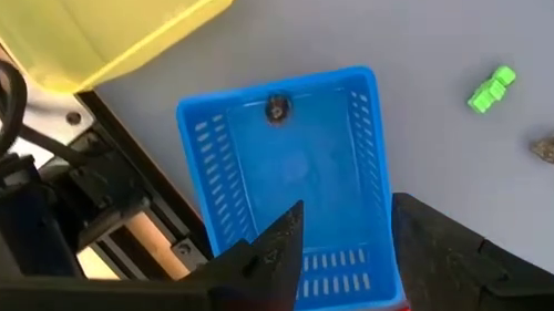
the spot at [396, 70] observed depth: 241mm
the spot at [11, 72] depth (from camera): 221mm
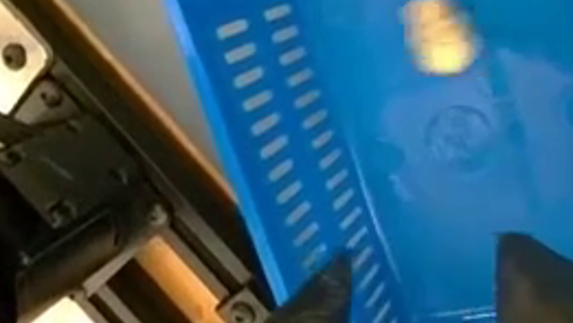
the spot at [18, 260] observed depth: 200mm
the spot at [88, 124] depth (from camera): 240mm
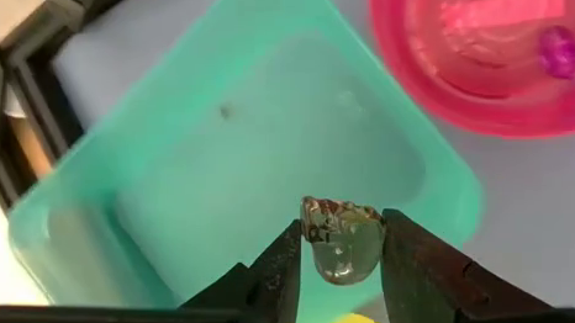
the spot at [381, 96] observed depth: 206mm
the spot at [379, 257] depth (from camera): 95mm
